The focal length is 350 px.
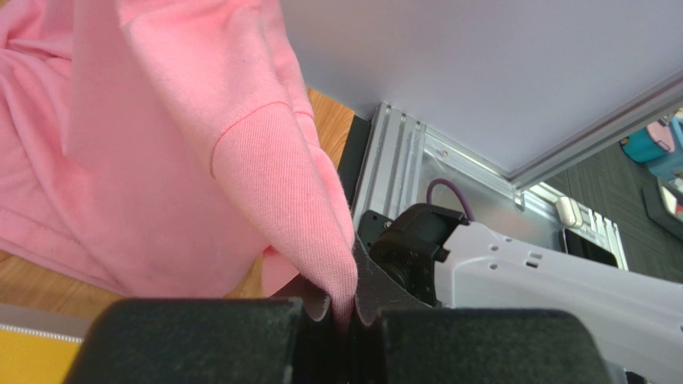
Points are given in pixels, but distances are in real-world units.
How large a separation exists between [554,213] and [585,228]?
0.283ft

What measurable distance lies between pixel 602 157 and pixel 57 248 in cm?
339.9

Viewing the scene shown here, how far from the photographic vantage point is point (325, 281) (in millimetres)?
89

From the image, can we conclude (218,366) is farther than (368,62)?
No

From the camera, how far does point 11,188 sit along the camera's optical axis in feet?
0.968

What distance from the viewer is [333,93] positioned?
590mm

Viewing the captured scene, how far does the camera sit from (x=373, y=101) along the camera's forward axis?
1.923 ft

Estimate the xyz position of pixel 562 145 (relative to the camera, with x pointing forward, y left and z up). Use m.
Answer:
(0.560, -0.353, 0.082)

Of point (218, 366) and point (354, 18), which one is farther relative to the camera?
point (354, 18)

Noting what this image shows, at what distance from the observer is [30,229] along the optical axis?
0.968ft

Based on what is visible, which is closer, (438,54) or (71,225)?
(71,225)

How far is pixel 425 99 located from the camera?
0.558 meters

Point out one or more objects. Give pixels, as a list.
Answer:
- pink cotton t-shirt (161, 152)

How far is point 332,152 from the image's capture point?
19.31 inches

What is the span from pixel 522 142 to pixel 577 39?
18.7 cm

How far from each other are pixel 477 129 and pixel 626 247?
2453mm

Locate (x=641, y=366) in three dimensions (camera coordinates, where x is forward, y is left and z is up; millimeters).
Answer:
(206, -177, -103)

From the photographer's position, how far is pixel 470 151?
0.623 metres
